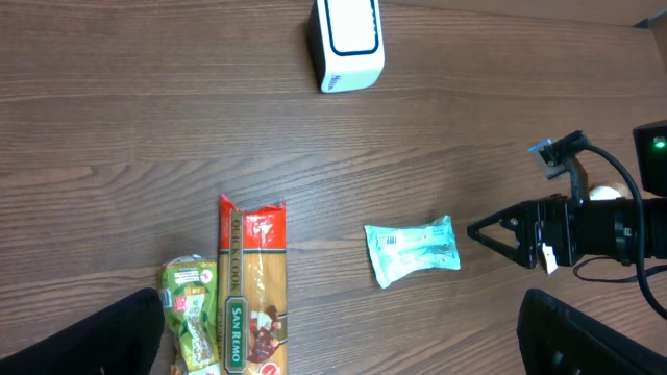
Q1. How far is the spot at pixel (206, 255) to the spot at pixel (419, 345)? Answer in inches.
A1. Roughly 12.2 inches in a straight line.

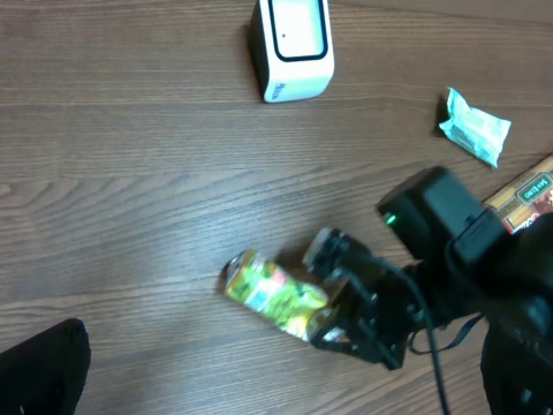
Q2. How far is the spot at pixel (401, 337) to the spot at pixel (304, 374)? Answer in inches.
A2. Roughly 5.9 inches in a straight line.

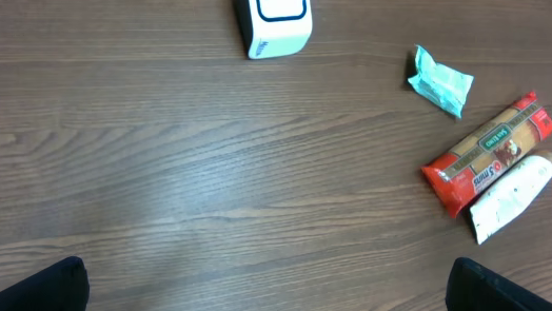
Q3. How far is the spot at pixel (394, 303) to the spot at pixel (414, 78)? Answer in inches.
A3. Roughly 13.7 inches in a straight line.

